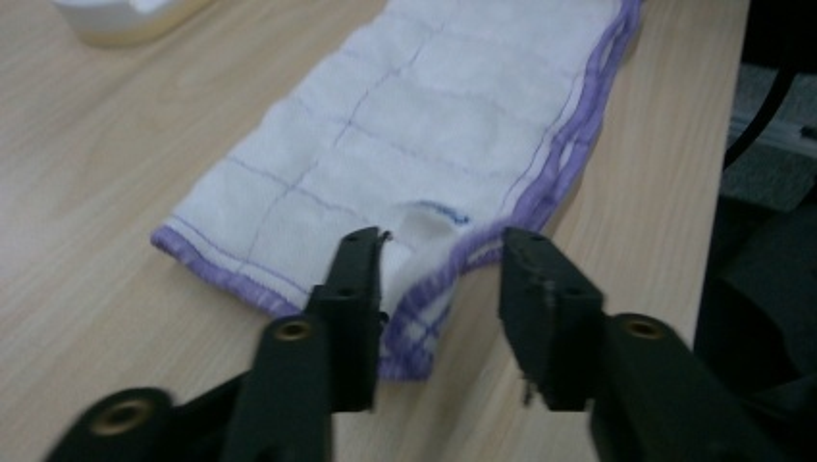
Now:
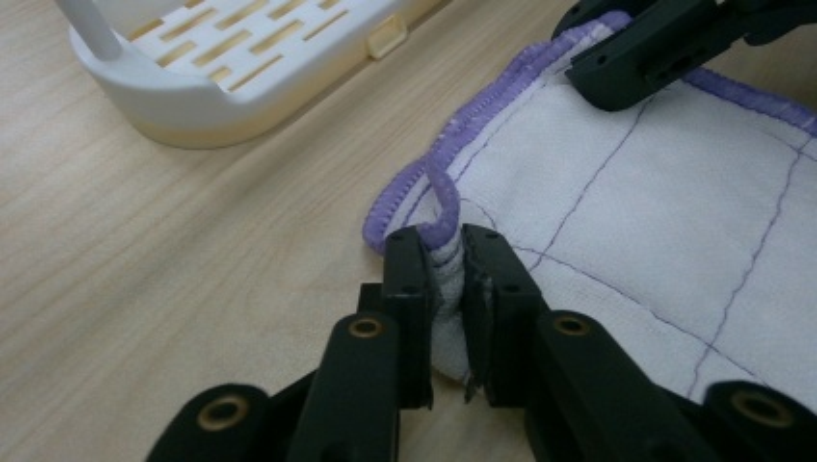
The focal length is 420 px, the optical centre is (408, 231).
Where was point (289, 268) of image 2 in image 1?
[179, 82]
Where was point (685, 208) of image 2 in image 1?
[383, 25]
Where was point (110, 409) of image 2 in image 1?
[89, 139]
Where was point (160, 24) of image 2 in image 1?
out of view
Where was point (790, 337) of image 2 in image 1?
[423, 59]
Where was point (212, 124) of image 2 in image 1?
[130, 26]
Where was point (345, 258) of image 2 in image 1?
[208, 74]
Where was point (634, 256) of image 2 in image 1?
[353, 45]
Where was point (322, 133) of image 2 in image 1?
[196, 31]
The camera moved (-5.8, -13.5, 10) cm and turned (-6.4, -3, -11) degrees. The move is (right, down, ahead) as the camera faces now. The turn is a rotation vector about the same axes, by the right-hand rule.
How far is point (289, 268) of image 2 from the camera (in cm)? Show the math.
Match in image 1: (179, 82)
Lens distortion: small
Corrected for the turn = (179, 82) rotated by (6.4, 3, 11) degrees = (233, -9)
Parallax in y = -9 − 268 = -277 px
Pixels from centre = -9 − 231 = -240 px
Depth = (focal length × move down − pixels from centre × move ahead) ÷ parallax = (420 × (-13.5) − (-240) × 10) ÷ (-277) = (-5670 − (-2400)) ÷ (-277) = -3270 ÷ (-277) = 11.8 cm
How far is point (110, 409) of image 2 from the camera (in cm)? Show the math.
Match in image 1: (89, 139)
Lens distortion: small
Corrected for the turn = (89, 139) rotated by (6.4, 3, 11) degrees = (138, 35)
Parallax in y = 35 − 409 = -374 px
Pixels from centre = 35 − 231 = -196 px
Depth = (focal length × move down − pixels from centre × move ahead) ÷ parallax = (420 × (-13.5) − (-196) × 10) ÷ (-374) = (-5670 − (-1960)) ÷ (-374) = -3710 ÷ (-374) = 9.9 cm
